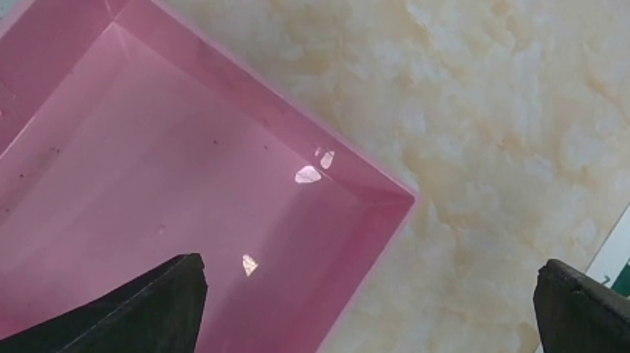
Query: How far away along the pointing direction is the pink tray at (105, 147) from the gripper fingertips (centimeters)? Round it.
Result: 11
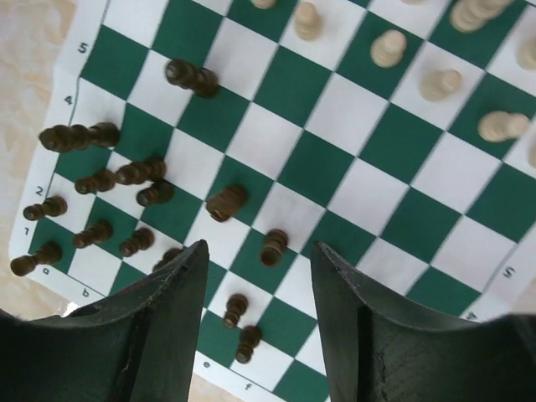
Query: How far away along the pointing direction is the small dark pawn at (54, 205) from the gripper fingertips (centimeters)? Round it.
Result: 7
